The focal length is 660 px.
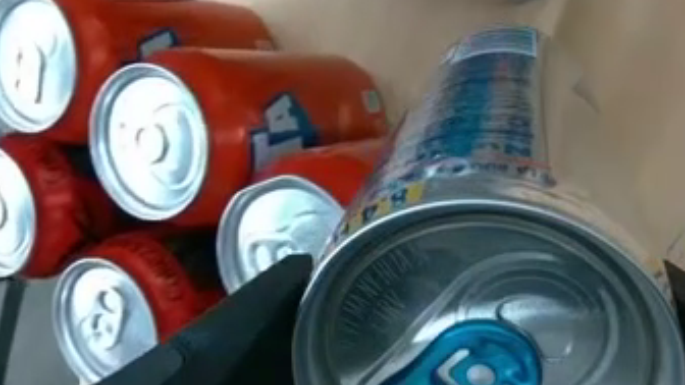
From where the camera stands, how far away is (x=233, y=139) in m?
0.23

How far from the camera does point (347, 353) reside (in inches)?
3.59

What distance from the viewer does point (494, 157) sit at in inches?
3.42

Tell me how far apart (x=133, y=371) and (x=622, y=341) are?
0.191 ft

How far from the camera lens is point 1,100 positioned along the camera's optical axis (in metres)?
0.27

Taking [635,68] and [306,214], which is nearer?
[306,214]

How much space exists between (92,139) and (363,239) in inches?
7.42

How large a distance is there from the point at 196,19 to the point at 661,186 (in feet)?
0.75

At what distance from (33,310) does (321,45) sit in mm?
1873

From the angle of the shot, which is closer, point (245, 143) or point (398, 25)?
point (245, 143)

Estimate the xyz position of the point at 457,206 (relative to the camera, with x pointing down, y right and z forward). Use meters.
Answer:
(0.002, 0.014, 0.079)

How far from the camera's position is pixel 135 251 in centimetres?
25.7

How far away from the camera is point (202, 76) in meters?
0.23

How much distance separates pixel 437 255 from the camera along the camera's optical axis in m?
0.08

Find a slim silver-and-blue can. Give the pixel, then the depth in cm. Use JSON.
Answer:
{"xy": [465, 147], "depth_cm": 9.1}

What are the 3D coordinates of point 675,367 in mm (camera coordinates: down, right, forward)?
(22, 42, 79)

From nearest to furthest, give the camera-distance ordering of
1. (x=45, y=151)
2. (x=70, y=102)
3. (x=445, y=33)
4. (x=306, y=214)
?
(x=306, y=214)
(x=70, y=102)
(x=45, y=151)
(x=445, y=33)

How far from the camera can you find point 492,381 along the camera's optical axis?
0.282ft
